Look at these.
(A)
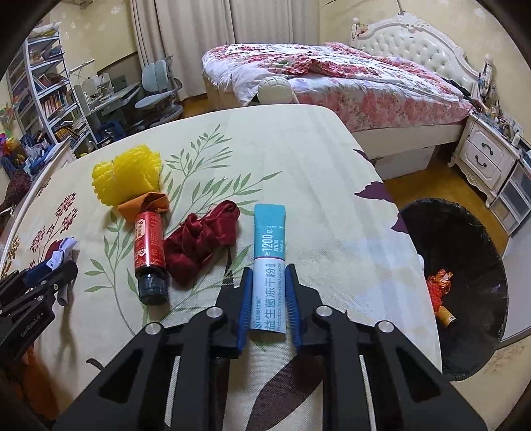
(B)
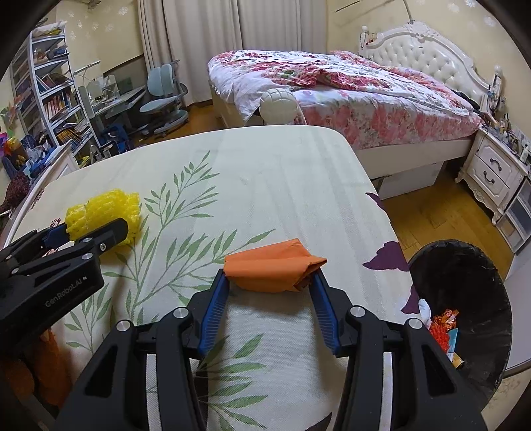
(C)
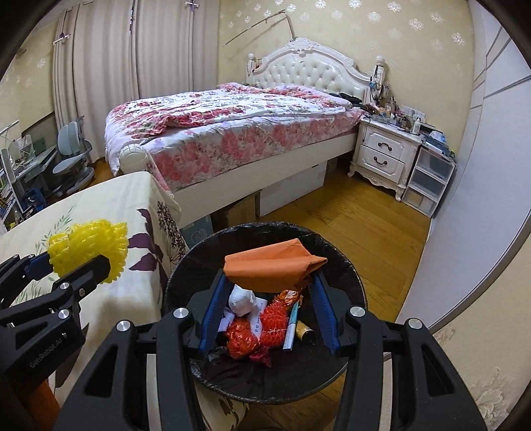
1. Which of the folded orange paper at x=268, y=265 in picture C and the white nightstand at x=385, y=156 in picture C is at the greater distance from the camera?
The farther one is the white nightstand.
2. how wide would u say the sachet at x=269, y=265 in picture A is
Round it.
It measures about 2 cm.
